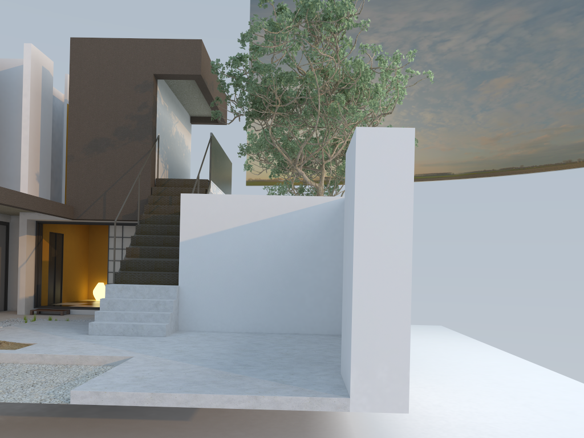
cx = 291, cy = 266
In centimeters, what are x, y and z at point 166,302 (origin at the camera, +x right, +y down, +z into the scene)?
(-197, 56, 787)

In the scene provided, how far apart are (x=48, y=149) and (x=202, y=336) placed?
6.94m

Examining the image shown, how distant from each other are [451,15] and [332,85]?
14.0 metres

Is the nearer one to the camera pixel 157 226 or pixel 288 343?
pixel 288 343

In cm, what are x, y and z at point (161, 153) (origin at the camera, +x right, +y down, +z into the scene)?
(-288, -249, 1110)

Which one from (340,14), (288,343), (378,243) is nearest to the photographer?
(378,243)

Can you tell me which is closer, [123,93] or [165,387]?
[165,387]

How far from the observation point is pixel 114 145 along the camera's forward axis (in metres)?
10.4

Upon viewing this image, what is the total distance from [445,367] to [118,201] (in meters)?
7.33

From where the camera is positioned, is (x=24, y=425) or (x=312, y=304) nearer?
(x=24, y=425)

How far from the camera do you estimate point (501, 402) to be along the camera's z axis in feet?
23.2

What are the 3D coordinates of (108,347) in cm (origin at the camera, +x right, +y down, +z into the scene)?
(-235, 103, 644)

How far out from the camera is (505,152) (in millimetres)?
19018

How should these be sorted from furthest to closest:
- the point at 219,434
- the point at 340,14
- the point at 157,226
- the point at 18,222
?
1. the point at 18,222
2. the point at 157,226
3. the point at 340,14
4. the point at 219,434

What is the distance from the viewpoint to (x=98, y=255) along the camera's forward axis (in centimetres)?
1390

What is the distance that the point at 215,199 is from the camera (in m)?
8.23

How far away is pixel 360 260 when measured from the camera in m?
4.16

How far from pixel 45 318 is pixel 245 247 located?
479cm

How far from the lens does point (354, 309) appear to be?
4.16m

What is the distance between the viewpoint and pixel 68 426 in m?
5.59

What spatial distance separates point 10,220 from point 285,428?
29.9 feet

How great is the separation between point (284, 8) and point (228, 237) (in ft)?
12.6

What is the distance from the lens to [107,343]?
6720 millimetres
